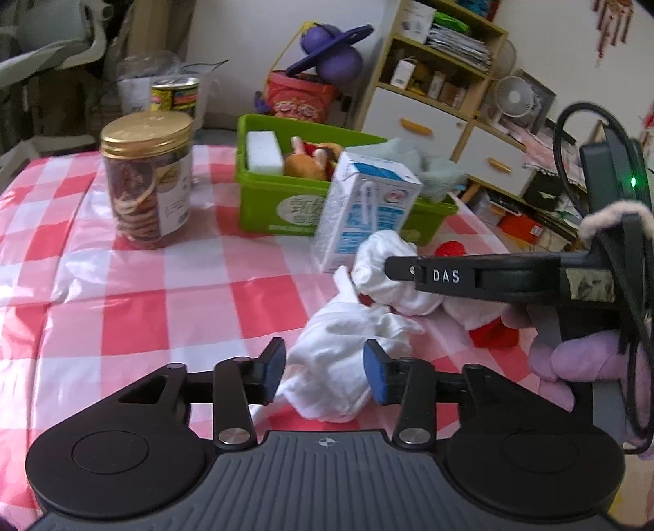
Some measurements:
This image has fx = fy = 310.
Looking at the surface at (472, 237) and the surface at (361, 274), what sits nearer the lens is the surface at (361, 274).
Along the camera's viewing axis, the surface at (479, 346) is twenty-seven centimetres out.
The direct distance between the surface at (472, 237) and the surface at (290, 342) works out to thirty-four centimetres.
In the real scene, the surface at (479, 346) and the surface at (361, 274) are separated by fourteen centimetres, point to point.
The surface at (153, 363) appears at a camera distance of eighteen centimetres.
In this image, the depth of the surface at (194, 90) is roughly twenty-five centimetres.
The surface at (290, 342) has a depth from the camera of twenty-two centimetres.
